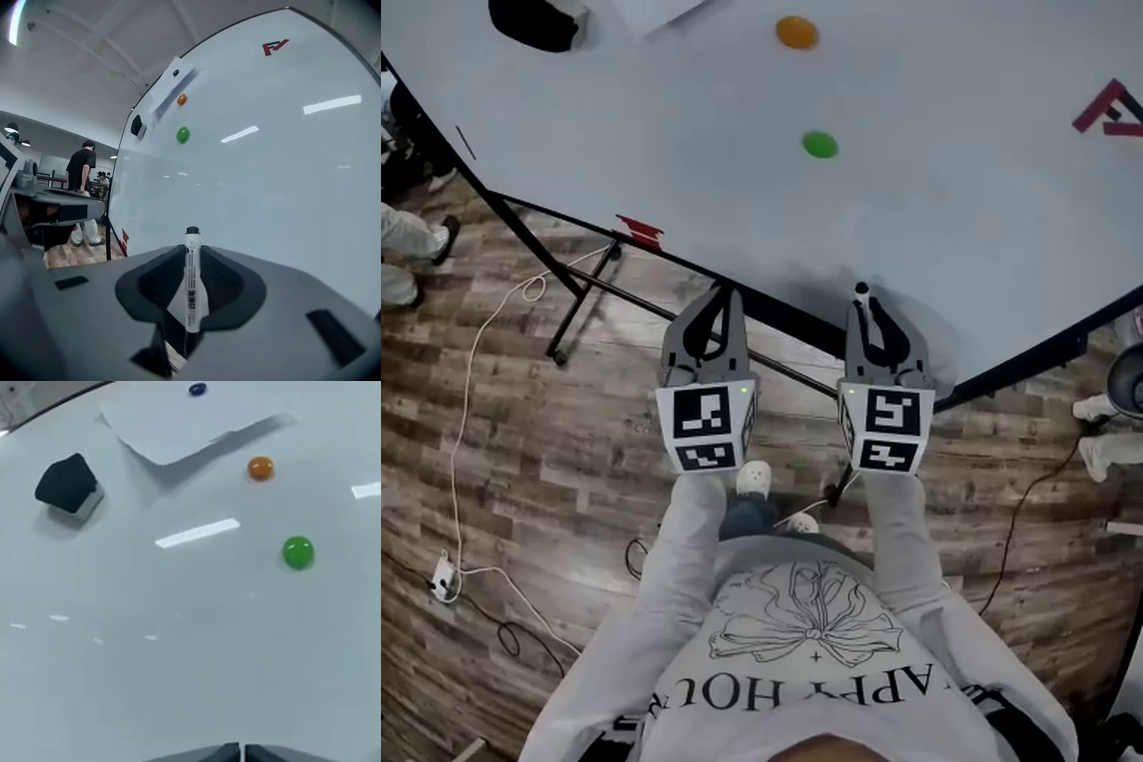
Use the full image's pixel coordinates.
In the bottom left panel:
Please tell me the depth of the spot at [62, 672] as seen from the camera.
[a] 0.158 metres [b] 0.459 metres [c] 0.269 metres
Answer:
c
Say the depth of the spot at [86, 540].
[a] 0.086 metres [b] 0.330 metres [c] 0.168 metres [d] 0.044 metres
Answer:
b
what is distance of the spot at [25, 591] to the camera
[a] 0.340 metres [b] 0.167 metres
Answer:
a
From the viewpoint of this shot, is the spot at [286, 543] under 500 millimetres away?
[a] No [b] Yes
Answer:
b
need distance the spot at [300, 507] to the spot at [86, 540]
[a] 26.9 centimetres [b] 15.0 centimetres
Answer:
a
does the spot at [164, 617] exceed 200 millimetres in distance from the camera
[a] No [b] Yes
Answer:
b
